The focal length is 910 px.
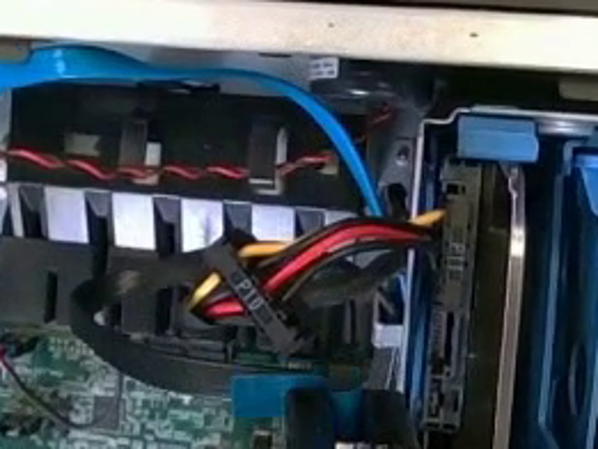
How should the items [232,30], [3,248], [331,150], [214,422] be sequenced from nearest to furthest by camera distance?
[232,30] < [331,150] < [3,248] < [214,422]

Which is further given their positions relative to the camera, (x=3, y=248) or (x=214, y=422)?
(x=214, y=422)

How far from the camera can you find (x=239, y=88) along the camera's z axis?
24.8 cm

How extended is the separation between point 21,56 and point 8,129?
0.070 metres

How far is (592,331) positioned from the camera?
0.217 meters

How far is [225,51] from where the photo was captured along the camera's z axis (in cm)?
18.3

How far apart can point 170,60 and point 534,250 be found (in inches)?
4.18

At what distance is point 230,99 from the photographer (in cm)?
24.5

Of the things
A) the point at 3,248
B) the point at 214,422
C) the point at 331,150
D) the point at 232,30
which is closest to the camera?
the point at 232,30

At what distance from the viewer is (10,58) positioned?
0.194 m

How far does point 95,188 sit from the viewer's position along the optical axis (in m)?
0.247

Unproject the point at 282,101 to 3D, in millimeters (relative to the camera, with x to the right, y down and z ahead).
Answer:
(-4, -33, 242)

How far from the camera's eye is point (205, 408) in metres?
0.342

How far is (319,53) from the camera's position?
179 millimetres

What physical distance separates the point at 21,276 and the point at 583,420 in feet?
0.527

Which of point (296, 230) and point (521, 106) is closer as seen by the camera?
point (521, 106)

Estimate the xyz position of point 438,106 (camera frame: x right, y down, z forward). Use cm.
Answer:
(3.0, -2.6, 19.4)

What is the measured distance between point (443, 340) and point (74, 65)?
0.099m

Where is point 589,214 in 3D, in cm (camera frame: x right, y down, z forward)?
(6.9, -0.3, 21.6)

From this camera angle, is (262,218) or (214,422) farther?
(214,422)

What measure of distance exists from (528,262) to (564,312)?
0.016 metres

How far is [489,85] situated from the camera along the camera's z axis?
0.194 meters

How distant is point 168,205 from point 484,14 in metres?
0.116
